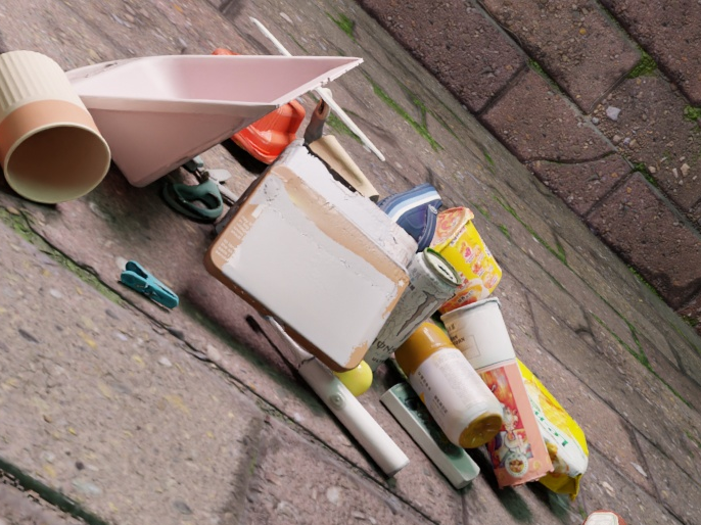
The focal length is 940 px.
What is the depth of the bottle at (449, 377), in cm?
105.2
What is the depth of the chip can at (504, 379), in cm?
109.4
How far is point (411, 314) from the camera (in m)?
0.999
